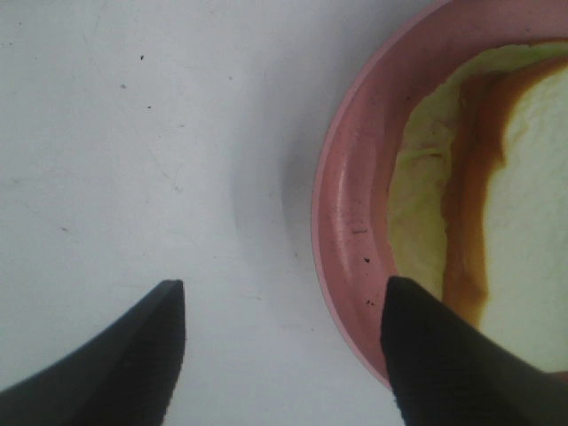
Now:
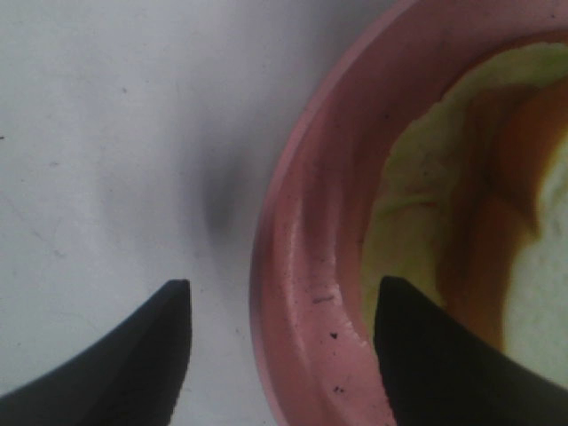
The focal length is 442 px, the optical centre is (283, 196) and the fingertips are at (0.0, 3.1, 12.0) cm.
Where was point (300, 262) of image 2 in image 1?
[344, 201]
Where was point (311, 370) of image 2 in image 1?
[350, 283]
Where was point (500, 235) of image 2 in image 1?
[479, 166]
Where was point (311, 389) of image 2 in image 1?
[349, 297]
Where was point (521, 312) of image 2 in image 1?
[495, 219]
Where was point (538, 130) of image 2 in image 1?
[504, 95]
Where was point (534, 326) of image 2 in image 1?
[505, 228]
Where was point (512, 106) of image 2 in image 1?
[490, 82]
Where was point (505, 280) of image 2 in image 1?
[483, 196]
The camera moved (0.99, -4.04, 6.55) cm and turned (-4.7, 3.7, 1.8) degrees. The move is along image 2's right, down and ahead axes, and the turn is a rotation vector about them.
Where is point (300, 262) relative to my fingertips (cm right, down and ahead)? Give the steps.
In image 1: (344, 201)
Lens distortion: small
With the camera's turn undone = (344, 201) rotated by (4.7, -3.7, -1.8) degrees = (315, 163)
Shift in y = 163 − 262 = -99 px
Pixels from centre = 163 − 196 = -33 px
Depth = (focal length × move down − pixels from centre × move ahead) / shift = (442 × (-4.04) − (-33) × 6.55) / (-99) = (-1785.68 − (-216.15)) / (-99) = -1569.53 / (-99) = 15.9 cm
Right of the camera = (x − centre x) × depth / focal length = (300 − 283) × 15.9 / 442 = 0.6 cm
Down from the camera = (y − centre y) × depth / focal length = (262 − 196) × 15.9 / 442 = 2.4 cm
Offset = (right, down, depth) − fingertips = (0.6, 2.4, 15.9) − (0.0, 3.1, 12.0) = (0.6, -0.7, 3.9) cm
Between the fingers? no
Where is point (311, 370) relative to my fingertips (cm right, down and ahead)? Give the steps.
In image 1: (350, 283)
Lens distortion: small
With the camera's turn undone = (350, 283) rotated by (4.7, -3.7, -1.8) degrees = (322, 244)
Shift in y = 244 − 370 = -126 px
Pixels from centre = 244 − 196 = 48 px
Depth = (focal length × move down − pixels from centre × move ahead) / shift = (442 × (-4.04) − 48 × 6.55) / (-126) = (-1785.68 − 314.4) / (-126) = -2100.08 / (-126) = 16.7 cm
Right of the camera = (x − centre x) × depth / focal length = (311 − 283) × 16.7 / 442 = 1.1 cm
Down from the camera = (y − centre y) × depth / focal length = (370 − 196) × 16.7 / 442 = 6.6 cm
Offset = (right, down, depth) − fingertips = (1.1, 6.6, 16.7) − (0.0, 3.1, 12.0) = (1.1, 3.5, 4.7) cm
Between the fingers? no
